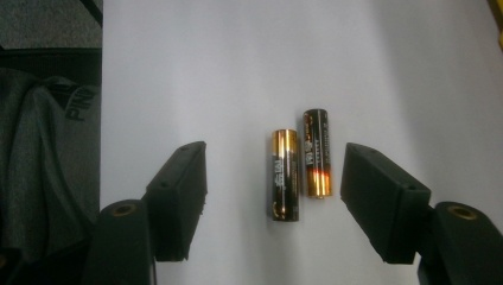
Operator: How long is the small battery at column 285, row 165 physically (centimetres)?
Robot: 4.8 cm.
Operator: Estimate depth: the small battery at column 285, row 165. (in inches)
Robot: 5.4 in.
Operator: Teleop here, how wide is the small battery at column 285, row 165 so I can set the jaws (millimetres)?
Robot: 13 mm.
